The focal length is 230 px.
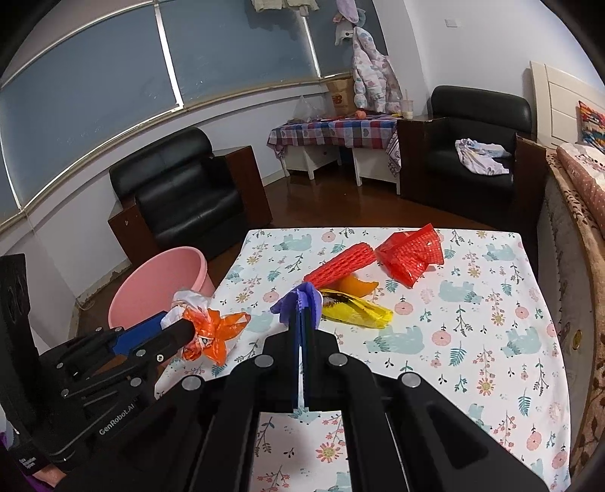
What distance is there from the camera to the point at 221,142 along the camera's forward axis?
1.728 meters

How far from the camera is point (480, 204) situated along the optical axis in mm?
955

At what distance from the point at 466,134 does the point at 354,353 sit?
1.635 m

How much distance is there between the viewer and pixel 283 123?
6.675ft

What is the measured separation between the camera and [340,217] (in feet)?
4.657

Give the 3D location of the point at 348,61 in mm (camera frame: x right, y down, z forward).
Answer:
(479, -1944, 1671)

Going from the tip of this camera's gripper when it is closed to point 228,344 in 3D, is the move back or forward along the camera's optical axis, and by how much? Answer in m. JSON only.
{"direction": "forward", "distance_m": 0.043}

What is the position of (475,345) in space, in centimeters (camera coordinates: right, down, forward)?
(19.2, 9.7, 18.7)

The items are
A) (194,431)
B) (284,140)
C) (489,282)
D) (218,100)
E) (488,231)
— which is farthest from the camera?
(284,140)

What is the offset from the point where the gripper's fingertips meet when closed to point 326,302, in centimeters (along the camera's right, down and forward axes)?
(3.0, 1.7, 13.9)

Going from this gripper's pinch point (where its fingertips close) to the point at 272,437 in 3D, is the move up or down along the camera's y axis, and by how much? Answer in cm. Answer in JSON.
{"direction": "down", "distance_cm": 13.4}

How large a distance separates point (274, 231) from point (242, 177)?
3.081 ft

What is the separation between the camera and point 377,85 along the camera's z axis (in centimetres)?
129.3

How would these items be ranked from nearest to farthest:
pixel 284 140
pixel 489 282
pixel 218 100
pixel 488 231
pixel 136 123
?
1. pixel 489 282
2. pixel 488 231
3. pixel 136 123
4. pixel 218 100
5. pixel 284 140

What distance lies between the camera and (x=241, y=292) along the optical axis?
13.51 inches

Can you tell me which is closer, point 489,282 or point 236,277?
point 489,282

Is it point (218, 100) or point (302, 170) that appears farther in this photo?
point (302, 170)

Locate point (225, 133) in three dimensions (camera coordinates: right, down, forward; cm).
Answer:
(-63.5, -105.4, 172.1)

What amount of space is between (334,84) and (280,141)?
0.751 metres

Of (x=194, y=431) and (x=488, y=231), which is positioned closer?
(x=194, y=431)

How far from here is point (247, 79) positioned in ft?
5.252

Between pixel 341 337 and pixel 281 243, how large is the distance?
0.215 metres

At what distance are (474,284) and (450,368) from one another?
0.433ft

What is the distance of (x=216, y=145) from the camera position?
5.627 feet

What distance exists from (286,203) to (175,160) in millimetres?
910

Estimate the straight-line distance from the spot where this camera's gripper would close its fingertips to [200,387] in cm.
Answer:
7.4

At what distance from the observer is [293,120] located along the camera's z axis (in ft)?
6.554
